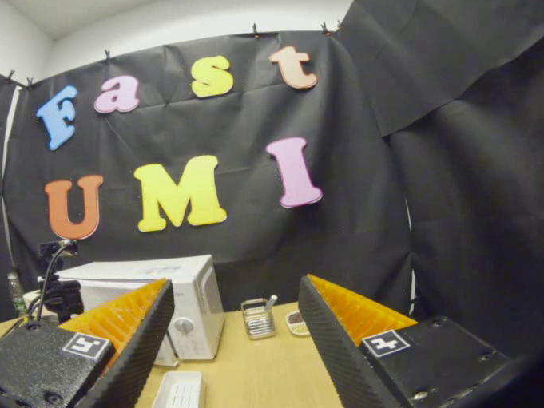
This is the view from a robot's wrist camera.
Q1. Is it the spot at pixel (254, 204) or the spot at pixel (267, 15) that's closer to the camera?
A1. The spot at pixel (254, 204), it seems.

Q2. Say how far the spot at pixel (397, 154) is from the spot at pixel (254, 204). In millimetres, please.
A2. My estimate is 604 mm.

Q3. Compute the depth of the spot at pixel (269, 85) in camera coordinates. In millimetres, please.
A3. I'd estimate 1000 mm.

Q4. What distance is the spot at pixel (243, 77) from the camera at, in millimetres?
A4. Approximately 1007 mm.

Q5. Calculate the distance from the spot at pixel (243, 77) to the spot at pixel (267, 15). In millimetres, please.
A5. Roughly 804 mm in a straight line.

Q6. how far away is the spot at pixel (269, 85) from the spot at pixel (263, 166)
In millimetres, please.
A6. The distance is about 422 mm.

